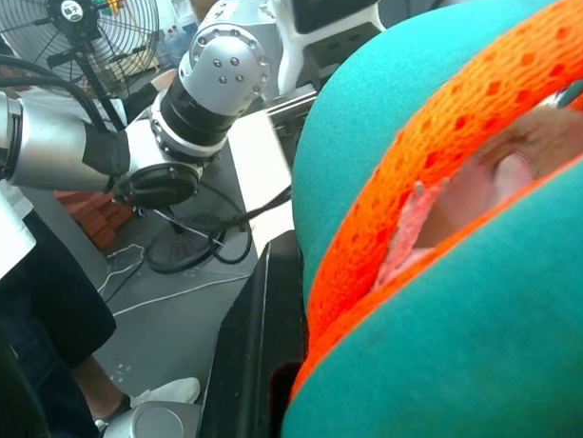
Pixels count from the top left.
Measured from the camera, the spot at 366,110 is 6.5 centimeters away.
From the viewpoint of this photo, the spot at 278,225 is 40.3 centimeters away.
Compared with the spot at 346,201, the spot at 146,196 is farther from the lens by 24.5 centimeters.
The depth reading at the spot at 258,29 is 22.5 centimeters.
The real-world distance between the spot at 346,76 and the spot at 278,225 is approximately 33.2 centimeters.
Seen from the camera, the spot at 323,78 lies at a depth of 17.9 centimeters.
